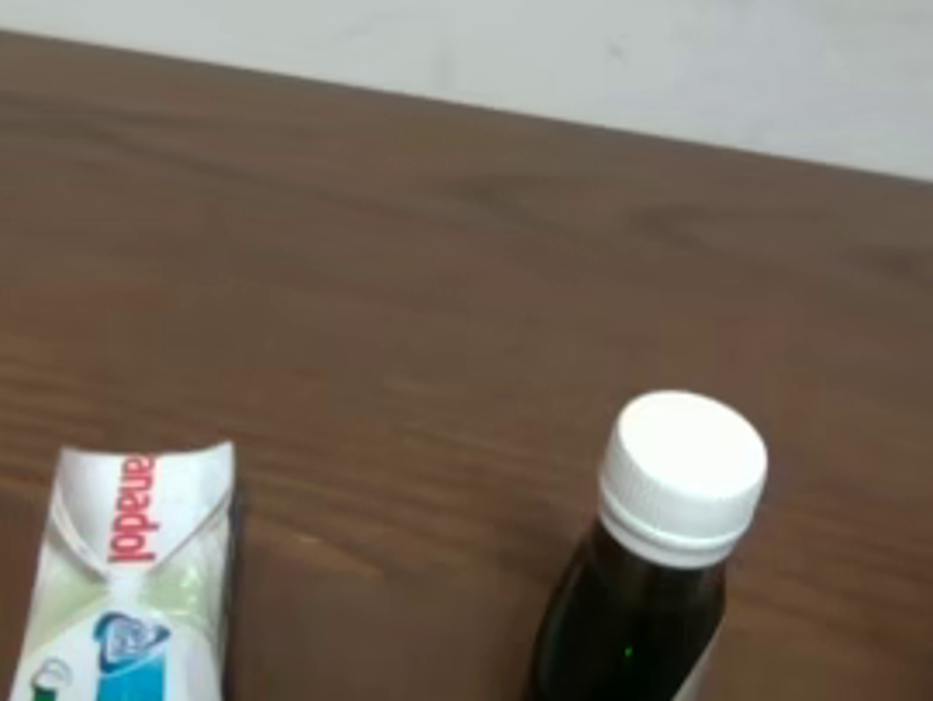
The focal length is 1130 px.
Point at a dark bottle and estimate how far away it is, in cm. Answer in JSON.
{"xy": [634, 616], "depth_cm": 22.0}
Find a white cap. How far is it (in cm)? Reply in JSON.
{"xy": [685, 454], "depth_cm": 21.3}
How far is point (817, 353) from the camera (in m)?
0.457
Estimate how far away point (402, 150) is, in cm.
58.2
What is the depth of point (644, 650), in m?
0.223
